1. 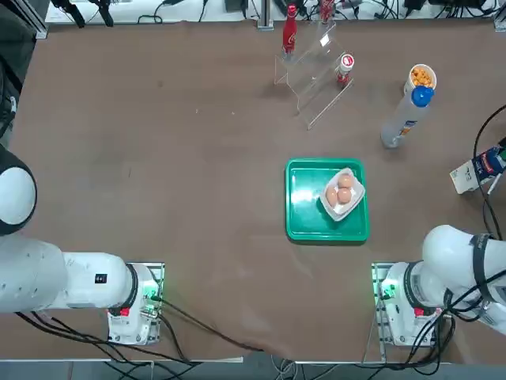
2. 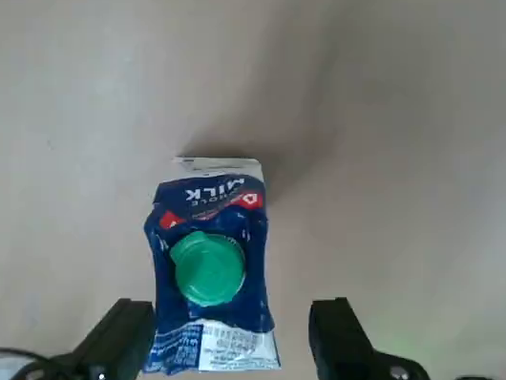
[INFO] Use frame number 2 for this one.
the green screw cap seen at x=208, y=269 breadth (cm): 3.2
